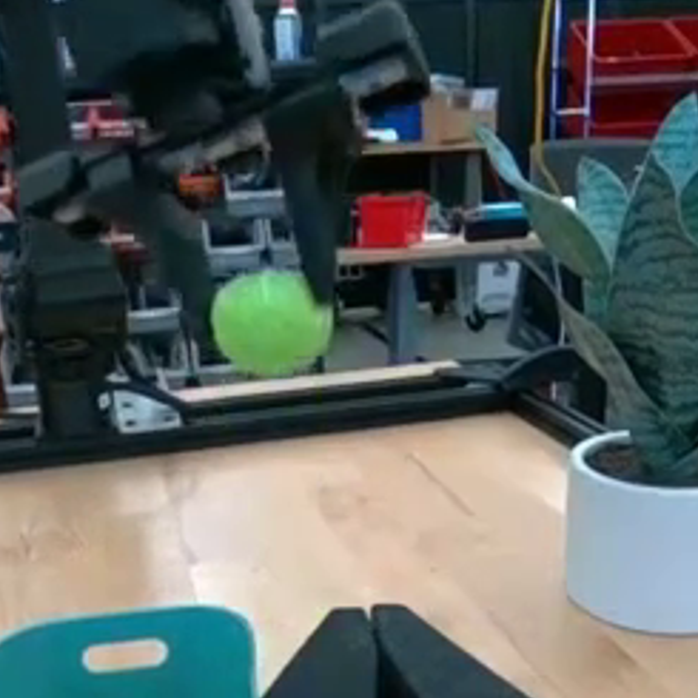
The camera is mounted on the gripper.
<question>Sharing only one half of the picture, right or left, which half would mostly leave out the potted plant?</question>
<answer>left</answer>
<question>If every pixel's x is replaced by the image width minus x, which side of the potted plant does the green cabbage-like ball land on, right or left?</question>
<answer>right</answer>
